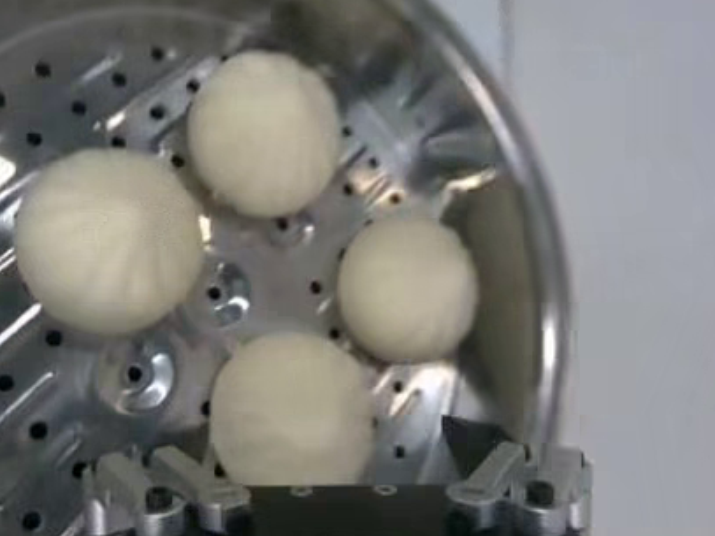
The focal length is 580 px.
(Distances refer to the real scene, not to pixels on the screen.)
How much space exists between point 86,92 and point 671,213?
1.414 ft

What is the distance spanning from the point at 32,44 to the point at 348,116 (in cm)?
15.9

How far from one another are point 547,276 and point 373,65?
137 mm

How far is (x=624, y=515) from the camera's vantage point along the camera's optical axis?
0.450 metres

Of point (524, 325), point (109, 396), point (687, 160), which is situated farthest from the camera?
point (687, 160)

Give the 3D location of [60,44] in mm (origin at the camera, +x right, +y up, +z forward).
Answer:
(-138, 104, 261)

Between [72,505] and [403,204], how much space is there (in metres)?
0.217

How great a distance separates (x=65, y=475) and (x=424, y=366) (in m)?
0.179

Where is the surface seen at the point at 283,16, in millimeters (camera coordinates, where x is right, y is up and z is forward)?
(-39, 128, 300)

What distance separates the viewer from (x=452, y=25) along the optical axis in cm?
27.7

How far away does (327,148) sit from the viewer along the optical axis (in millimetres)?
262

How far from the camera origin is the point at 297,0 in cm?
28.9

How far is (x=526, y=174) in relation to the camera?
27.8 centimetres

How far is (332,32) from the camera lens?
0.300m

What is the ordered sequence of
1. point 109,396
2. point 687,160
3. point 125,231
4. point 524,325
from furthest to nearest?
point 687,160 > point 524,325 > point 109,396 > point 125,231

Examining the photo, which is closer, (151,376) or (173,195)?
(173,195)

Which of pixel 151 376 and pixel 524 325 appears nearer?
pixel 151 376

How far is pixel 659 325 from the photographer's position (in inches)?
18.81

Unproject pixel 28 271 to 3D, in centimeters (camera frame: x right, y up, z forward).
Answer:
(-11.7, -0.1, 19.5)

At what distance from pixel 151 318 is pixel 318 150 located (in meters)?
0.103

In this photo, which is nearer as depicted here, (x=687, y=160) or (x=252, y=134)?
(x=252, y=134)

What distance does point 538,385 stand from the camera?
0.876 feet

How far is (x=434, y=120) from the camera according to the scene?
304 millimetres
